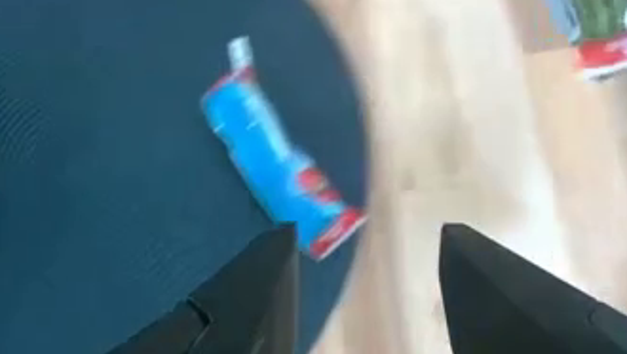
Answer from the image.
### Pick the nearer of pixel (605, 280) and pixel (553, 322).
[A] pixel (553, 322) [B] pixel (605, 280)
[A] pixel (553, 322)

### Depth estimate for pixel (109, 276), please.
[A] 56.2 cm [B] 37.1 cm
[B] 37.1 cm

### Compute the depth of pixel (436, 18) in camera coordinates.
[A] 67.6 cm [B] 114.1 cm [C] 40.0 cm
[C] 40.0 cm

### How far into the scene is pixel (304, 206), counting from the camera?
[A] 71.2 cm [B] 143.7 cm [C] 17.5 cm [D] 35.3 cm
[D] 35.3 cm

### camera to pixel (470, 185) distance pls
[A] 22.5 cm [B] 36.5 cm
[B] 36.5 cm

